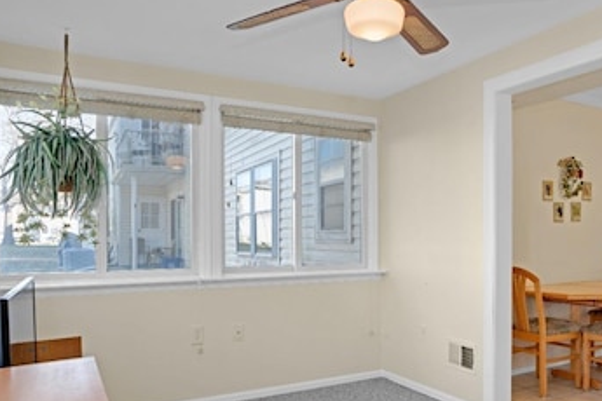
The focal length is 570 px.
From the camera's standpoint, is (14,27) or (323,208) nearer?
(14,27)

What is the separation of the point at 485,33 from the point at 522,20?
0.27 metres

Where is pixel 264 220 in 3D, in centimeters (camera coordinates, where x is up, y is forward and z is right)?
(-17, 460, -27)

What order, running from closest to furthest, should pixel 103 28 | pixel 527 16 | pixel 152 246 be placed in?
pixel 527 16 < pixel 103 28 < pixel 152 246

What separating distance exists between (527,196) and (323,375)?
7.52 ft

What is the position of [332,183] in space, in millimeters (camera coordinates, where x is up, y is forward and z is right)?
(134, 4825, 280)

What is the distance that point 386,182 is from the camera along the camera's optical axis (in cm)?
473

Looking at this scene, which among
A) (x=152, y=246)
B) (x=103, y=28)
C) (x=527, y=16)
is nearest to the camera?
(x=527, y=16)

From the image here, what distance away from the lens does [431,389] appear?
401cm

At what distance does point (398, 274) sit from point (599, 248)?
6.94 ft

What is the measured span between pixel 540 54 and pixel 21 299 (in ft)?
9.20

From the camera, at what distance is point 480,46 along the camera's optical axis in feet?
11.4

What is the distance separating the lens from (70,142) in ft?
11.4

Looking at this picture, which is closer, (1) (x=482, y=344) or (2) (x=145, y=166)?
(1) (x=482, y=344)

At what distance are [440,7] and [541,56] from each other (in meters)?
0.71

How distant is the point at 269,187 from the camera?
4.64 m

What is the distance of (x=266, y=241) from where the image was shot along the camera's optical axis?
458 centimetres

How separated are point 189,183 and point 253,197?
54cm

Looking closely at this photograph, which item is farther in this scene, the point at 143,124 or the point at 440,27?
the point at 143,124

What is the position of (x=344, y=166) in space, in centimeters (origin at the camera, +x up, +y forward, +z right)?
(28, 485, 38)

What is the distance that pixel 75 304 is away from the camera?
3831mm

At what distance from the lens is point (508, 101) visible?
3.52 meters

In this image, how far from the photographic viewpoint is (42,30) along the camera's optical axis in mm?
3608
